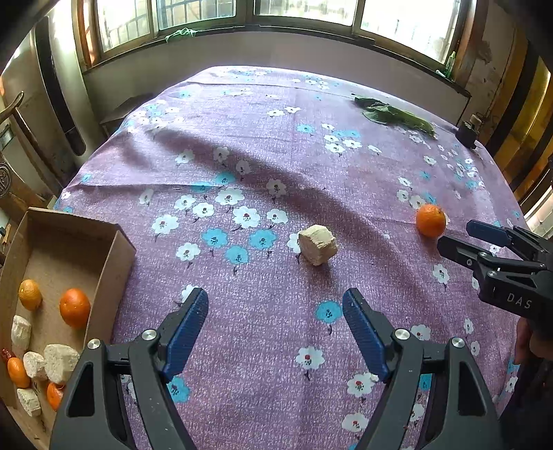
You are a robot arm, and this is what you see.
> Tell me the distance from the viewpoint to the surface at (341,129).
Around 28.8 cm
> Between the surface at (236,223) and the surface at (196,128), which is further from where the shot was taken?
The surface at (196,128)
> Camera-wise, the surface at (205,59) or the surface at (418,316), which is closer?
The surface at (418,316)
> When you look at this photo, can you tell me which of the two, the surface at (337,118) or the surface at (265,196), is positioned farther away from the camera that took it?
The surface at (337,118)
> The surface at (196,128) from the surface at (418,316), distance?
Around 35.0 cm
